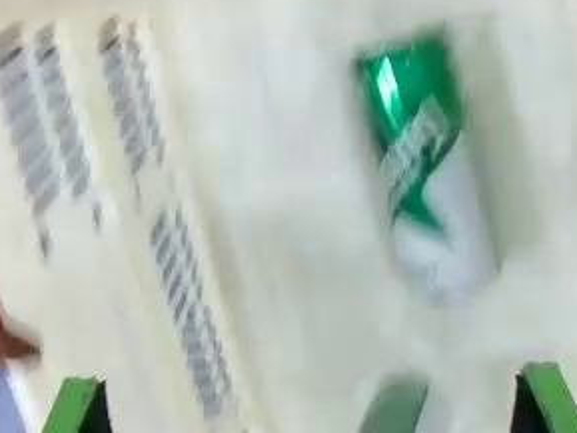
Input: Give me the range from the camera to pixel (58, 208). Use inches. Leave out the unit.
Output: 12.7
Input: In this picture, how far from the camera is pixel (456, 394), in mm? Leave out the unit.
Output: 432
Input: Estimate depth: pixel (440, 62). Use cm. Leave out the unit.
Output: 34.2
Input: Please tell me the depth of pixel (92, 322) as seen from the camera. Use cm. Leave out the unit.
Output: 33.1
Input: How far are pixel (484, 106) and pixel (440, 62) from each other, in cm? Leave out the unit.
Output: 5.1
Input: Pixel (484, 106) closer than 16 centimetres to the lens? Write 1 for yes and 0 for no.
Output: 0
